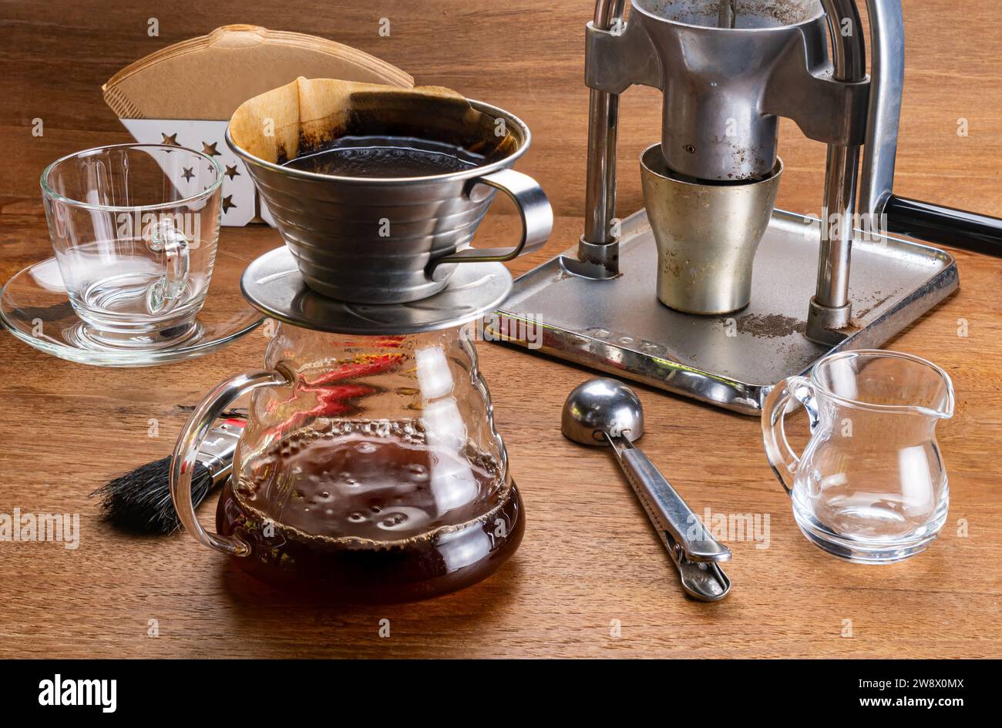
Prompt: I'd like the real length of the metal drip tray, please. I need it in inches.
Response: 9.3 inches.

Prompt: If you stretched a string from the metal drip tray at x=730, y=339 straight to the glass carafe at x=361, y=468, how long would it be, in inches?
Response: 9.9 inches.

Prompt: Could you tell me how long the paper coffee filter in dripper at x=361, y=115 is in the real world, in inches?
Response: 4.0 inches.

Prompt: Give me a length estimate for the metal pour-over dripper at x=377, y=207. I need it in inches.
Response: 4.6 inches.

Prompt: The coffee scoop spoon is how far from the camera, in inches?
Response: 29.5 inches.

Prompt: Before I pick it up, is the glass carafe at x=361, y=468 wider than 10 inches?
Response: No.

